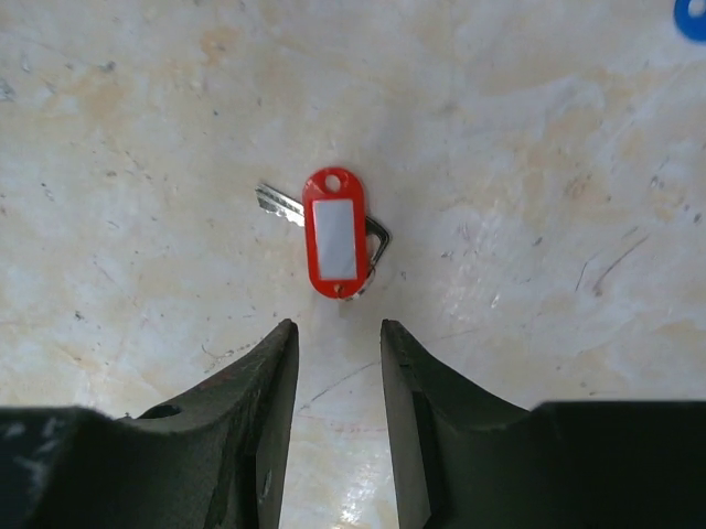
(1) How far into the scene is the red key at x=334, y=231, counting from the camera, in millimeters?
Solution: I'd say 162 mm.
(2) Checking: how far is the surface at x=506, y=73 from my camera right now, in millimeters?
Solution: Looks like 142 mm.
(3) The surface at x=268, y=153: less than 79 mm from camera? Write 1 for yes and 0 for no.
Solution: 0
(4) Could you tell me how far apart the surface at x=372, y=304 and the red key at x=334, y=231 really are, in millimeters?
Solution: Roughly 32 mm in a straight line.
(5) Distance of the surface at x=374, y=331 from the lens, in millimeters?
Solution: Looks like 173 mm.
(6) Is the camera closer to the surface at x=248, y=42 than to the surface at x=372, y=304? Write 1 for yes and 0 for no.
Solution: 1
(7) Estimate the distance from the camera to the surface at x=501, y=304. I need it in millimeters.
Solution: Roughly 166 mm from the viewpoint.
